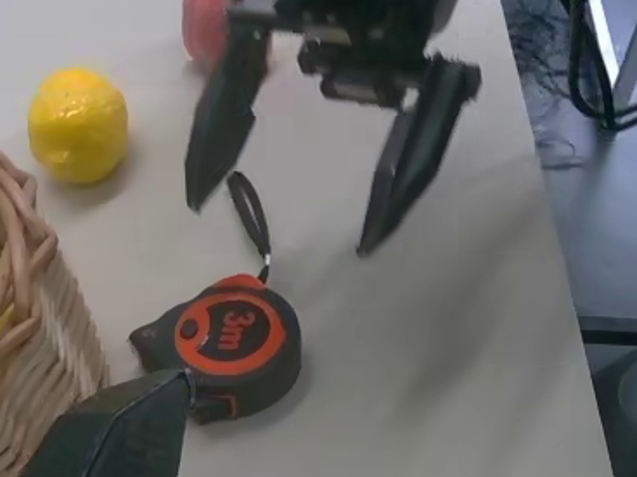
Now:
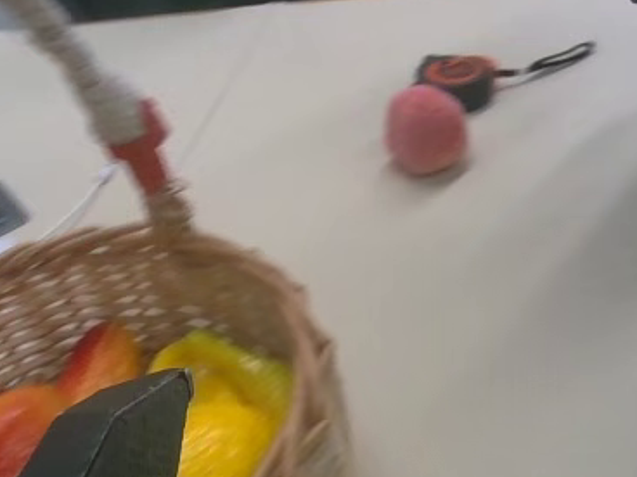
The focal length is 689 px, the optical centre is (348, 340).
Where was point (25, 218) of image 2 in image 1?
out of view
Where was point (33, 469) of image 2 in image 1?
on the gripper
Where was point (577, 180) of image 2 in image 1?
hidden
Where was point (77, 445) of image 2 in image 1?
on the gripper
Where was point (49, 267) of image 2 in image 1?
out of view
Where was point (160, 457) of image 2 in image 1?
on the gripper
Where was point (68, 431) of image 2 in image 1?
on the gripper
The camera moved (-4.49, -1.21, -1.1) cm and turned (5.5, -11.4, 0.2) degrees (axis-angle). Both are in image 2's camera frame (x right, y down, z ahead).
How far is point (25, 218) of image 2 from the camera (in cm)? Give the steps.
Same point in image 1: out of view, so can't triangulate
Depth ≈ 55.4 cm
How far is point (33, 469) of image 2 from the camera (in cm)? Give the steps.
Same point in image 1: it moves with the camera, so can't triangulate
Depth ≈ 7.0 cm
